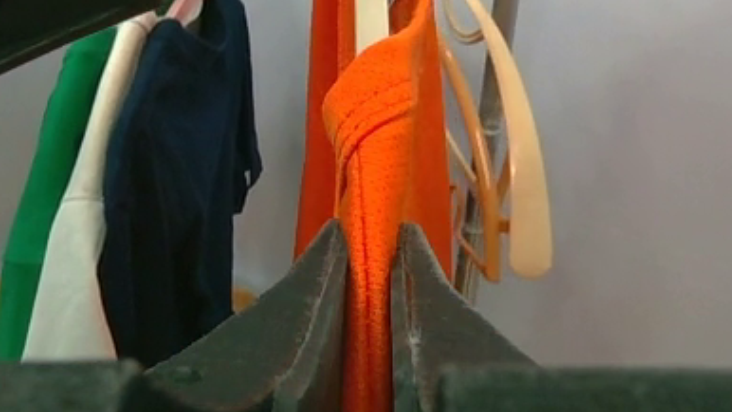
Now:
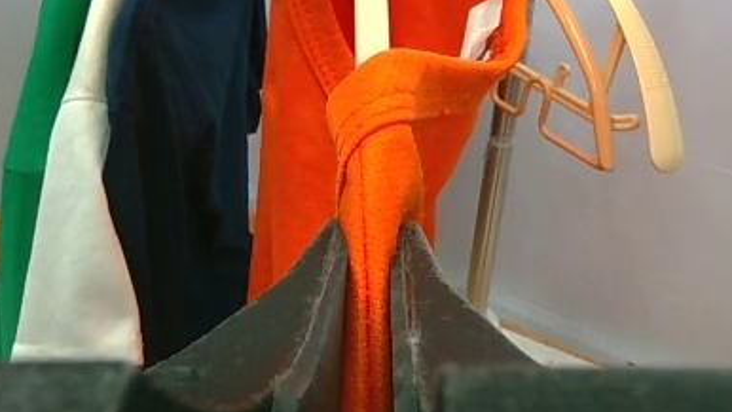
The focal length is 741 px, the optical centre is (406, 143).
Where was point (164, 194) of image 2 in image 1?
[152, 284]
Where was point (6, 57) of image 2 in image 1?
[2, 138]
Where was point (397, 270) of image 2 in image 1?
on the gripper
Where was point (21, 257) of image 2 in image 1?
[16, 343]
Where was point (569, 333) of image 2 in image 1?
out of view
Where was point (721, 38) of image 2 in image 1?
[681, 132]
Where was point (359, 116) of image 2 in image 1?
moved
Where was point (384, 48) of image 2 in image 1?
moved
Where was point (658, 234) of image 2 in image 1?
[629, 316]
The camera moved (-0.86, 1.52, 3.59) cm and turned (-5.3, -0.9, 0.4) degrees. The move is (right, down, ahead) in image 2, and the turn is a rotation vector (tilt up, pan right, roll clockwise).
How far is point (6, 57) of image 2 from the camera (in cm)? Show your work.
In image 1: (2, 138)
Lens distortion: small
Corrected for the turn = (2, 138) rotated by (5.3, 0.9, -0.4) degrees = (15, 72)
Shift in y = 72 - 57 = 15 px
Pixels from centre = 72 - 143 = -71 px
Depth = (focal length * move down - pixels from centre * move ahead) / shift = (741 * 1.52 - (-71) * 3.59) / 15 = (1126.32 - (-254.89)) / 15 = 1381.21 / 15 = 92.1 cm
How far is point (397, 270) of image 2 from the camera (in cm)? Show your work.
In image 1: it moves with the camera, so can't triangulate
Depth ≈ 11.6 cm
